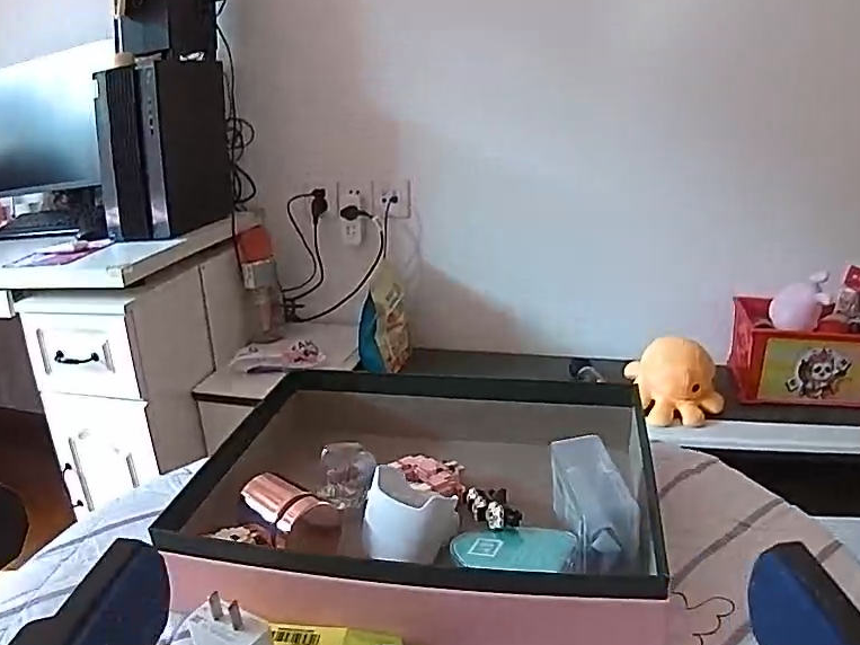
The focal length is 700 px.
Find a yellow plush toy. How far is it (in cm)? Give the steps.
Pixel: (676, 378)
Endpoints: (655, 339), (697, 426)
Apparent span = √((697 − 655)² + (426 − 339)²) = 97 px
True span ≈ 18.2 cm
Distance from the camera = focal length × true span / apparent span = 700 × 18.2 / 97 = 131.3 cm
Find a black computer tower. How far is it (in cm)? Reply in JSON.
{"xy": [169, 144], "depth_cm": 127.5}
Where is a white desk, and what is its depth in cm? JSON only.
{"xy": [96, 268], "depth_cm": 114.9}
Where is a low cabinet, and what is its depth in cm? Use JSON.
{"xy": [817, 438], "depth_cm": 116.7}
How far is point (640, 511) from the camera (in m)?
0.39
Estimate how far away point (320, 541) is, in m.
0.40
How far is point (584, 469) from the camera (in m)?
0.40
